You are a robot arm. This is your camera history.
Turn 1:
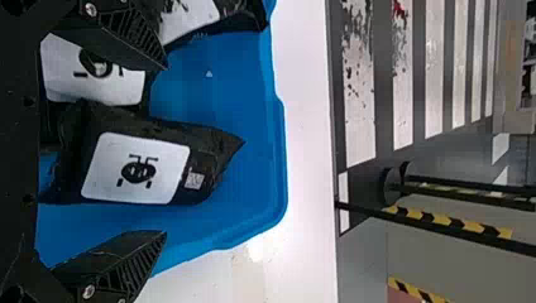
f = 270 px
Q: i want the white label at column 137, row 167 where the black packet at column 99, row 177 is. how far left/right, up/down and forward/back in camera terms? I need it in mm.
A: left by 21 mm, down by 6 mm and back by 13 mm
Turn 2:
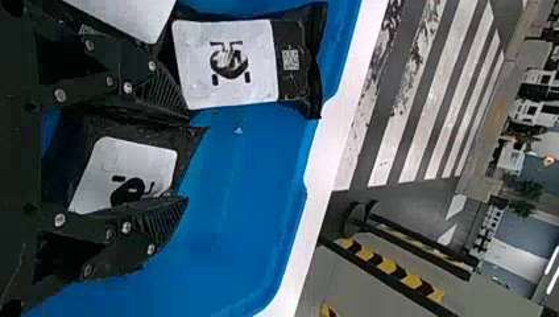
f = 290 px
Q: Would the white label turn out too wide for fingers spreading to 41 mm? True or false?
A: true
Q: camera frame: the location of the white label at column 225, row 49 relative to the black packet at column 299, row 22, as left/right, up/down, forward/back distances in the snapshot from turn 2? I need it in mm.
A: left by 51 mm, down by 29 mm and back by 24 mm
